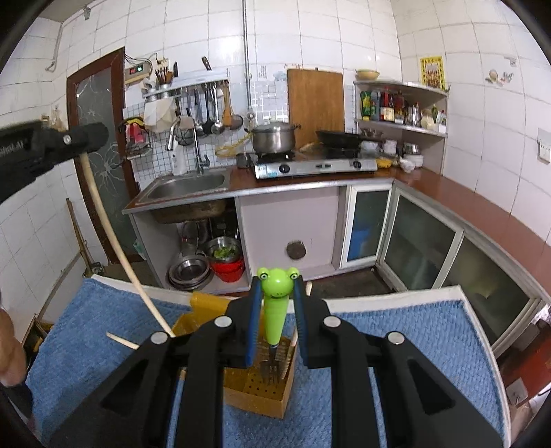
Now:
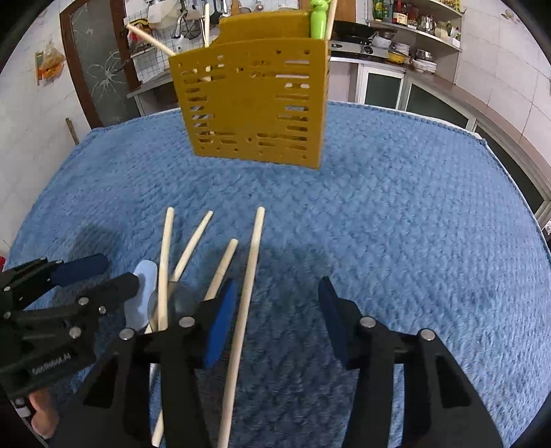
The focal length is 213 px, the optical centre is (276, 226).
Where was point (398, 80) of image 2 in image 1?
[386, 192]
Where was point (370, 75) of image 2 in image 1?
[358, 194]
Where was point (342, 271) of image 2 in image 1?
out of view
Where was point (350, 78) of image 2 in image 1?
[338, 200]
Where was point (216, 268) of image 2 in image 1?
out of view
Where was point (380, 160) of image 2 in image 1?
hidden
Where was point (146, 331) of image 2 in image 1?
out of view
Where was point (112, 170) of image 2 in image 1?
hidden
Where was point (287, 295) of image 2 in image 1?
out of view
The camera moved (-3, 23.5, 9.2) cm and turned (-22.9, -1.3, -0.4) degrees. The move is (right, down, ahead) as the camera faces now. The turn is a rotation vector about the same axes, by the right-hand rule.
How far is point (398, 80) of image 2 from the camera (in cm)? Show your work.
Same point in image 1: (386, 192)
Lens distortion: too large to triangulate
Estimated depth ≈ 86.9 cm
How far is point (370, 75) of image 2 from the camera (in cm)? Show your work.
Same point in image 1: (358, 194)
Lens distortion: too large to triangulate
Estimated depth ≈ 86.0 cm
